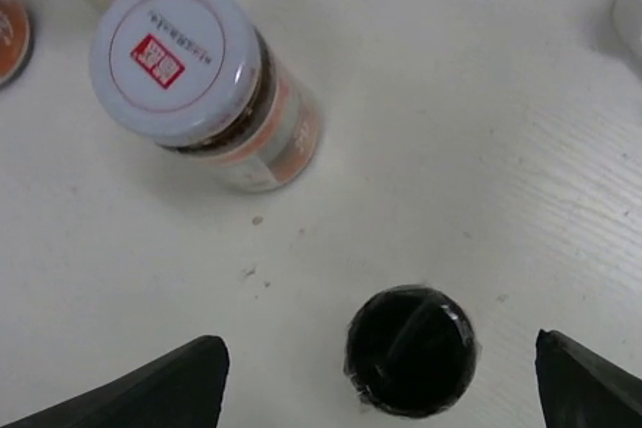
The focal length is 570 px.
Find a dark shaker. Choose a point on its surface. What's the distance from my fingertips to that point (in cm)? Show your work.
Where the fingertips would meet: pixel (379, 345), depth ≈ 14.9 cm
Dark shaker: pixel (411, 349), depth ≈ 16.8 cm
Ahead = object depth - fingertip depth = 16.8 - 14.9 = 1.9 cm
Right of the fingertips ≈ 0.9 cm
Down from the fingertips ≈ 0.4 cm
Straight-line distance = √(ahead² + right² + down²) = √(1.9² + 0.9² + 0.4²) = 2.1 cm
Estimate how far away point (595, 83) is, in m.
0.273
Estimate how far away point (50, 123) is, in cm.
30.8
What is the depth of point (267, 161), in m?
0.249
